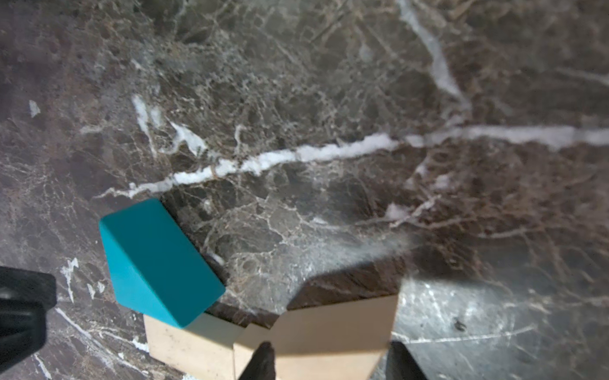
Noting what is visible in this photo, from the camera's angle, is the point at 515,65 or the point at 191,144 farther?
the point at 191,144

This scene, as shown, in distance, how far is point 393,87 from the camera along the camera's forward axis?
0.097 m

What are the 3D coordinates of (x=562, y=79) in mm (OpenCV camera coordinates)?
(73, -29, 77)

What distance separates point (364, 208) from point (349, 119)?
0.032m

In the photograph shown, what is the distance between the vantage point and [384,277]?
0.116 meters

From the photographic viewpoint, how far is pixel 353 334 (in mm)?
107

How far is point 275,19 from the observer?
0.108 meters

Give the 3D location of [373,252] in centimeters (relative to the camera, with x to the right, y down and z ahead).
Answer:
(2.8, 2.4, 11.5)

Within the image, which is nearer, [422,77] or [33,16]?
[422,77]

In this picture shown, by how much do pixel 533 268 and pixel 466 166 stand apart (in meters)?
0.040

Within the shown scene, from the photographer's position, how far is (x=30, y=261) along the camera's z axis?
0.785 feet

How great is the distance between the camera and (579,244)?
3.33 inches

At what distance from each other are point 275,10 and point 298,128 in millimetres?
40

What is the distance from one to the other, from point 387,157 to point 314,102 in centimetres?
3.4

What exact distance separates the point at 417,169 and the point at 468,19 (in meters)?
0.045

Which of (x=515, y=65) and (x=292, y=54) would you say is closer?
(x=515, y=65)

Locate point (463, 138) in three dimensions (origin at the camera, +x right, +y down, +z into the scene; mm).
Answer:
(52, -16, 91)

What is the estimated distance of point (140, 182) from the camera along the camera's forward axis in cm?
16.3

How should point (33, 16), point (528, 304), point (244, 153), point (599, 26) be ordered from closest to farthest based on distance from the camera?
1. point (599, 26)
2. point (528, 304)
3. point (244, 153)
4. point (33, 16)

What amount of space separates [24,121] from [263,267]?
0.172 m

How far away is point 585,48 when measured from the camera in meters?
0.073

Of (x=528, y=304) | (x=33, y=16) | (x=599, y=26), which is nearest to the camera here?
(x=599, y=26)

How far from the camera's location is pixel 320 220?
122mm
